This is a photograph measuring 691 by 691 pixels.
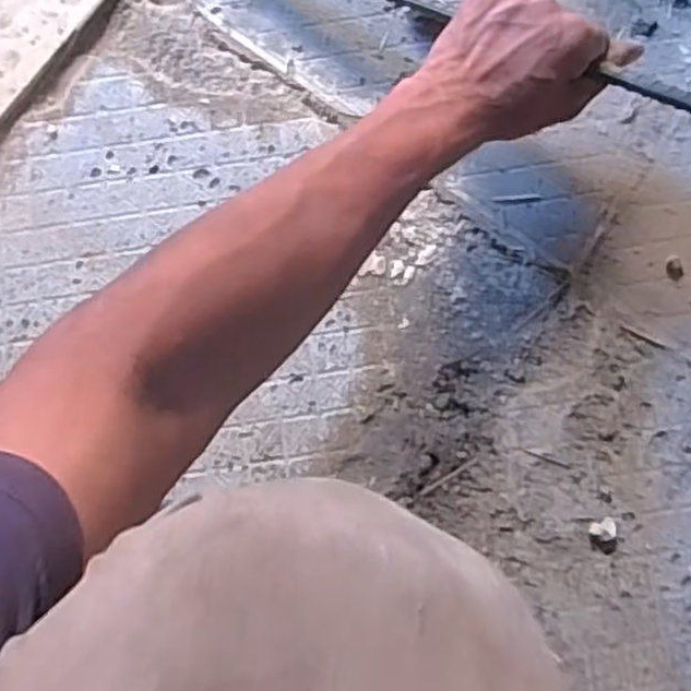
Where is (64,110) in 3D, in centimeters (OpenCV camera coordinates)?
(-20.4, -17.4, 54.5)

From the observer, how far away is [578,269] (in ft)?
1.757

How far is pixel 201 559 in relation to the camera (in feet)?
0.475

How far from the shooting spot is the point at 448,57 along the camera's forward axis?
43.5cm

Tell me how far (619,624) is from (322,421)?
23.3cm

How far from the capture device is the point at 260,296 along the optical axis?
1.072 ft

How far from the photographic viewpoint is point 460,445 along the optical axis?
54.2cm

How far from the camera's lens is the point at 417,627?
0.147 meters

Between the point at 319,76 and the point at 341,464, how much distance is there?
274 millimetres

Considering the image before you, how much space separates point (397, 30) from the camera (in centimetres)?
53.5

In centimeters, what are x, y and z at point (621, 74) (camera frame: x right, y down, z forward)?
(16.5, -16.4, 43.4)

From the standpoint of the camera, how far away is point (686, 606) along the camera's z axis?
534mm

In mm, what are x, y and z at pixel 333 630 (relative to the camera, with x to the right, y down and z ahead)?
(-2, 46, 140)

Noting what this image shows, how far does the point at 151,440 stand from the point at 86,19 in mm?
392

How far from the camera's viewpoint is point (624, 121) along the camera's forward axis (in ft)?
1.737

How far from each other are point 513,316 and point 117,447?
0.342 m

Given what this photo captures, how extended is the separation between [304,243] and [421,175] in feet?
0.325
